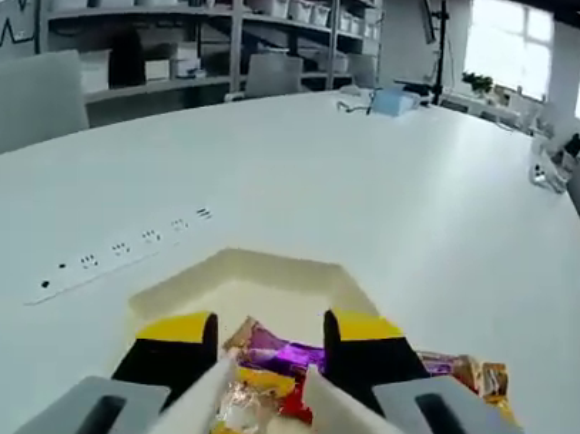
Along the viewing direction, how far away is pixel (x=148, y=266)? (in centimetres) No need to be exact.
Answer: 29 centimetres
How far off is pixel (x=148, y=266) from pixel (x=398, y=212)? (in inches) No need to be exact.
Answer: 14 inches
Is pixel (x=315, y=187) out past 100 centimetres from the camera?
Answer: nope
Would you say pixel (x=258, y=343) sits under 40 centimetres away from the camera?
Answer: yep
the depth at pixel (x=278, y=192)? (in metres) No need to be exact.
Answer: 0.46 metres
